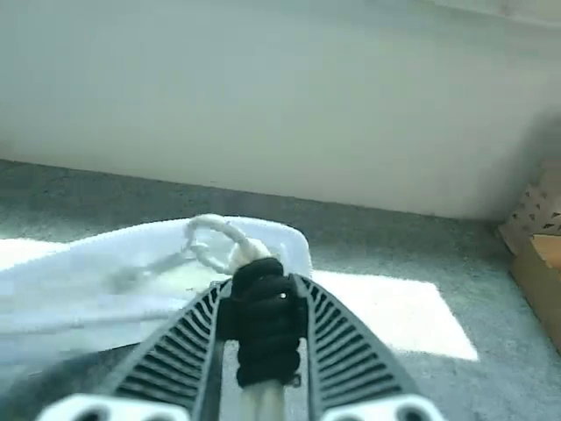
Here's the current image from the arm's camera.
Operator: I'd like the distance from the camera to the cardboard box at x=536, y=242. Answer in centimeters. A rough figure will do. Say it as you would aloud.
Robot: Forty-four centimetres
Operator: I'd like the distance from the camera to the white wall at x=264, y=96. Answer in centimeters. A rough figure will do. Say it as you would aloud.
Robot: Forty-three centimetres
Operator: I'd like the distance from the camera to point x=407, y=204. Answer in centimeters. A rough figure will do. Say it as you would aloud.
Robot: Fifty-two centimetres
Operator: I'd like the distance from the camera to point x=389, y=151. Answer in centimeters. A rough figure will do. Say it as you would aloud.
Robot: Forty-seven centimetres
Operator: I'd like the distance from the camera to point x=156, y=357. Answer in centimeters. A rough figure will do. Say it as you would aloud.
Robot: Eight centimetres
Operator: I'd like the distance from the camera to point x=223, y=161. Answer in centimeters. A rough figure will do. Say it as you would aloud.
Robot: Forty-eight centimetres
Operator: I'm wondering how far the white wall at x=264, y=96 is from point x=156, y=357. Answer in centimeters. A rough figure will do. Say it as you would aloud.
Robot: Thirty-eight centimetres
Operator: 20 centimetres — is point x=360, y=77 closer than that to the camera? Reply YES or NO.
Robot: NO
